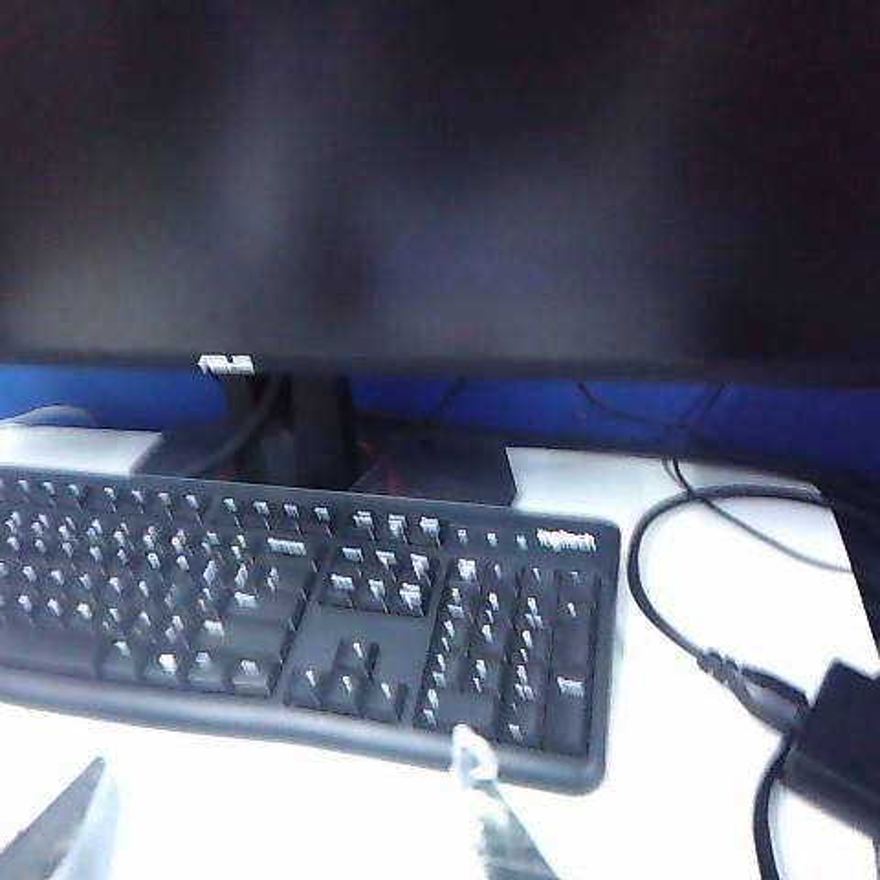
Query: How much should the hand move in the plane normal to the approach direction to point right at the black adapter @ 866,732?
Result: The gripper should go 21cm right and 20cm down.
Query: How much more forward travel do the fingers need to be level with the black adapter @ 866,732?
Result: Looks like 17cm.
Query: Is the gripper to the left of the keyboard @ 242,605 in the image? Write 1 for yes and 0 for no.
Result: 0
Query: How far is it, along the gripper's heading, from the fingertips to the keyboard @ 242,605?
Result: 26cm in the pointing direction.
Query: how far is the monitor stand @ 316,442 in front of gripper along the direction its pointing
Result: The monitor stand @ 316,442 is 36cm ahead.
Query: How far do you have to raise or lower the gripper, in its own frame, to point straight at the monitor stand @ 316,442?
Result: Go 18cm down.
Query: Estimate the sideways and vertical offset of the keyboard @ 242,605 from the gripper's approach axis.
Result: Shift 6cm left and 22cm down.
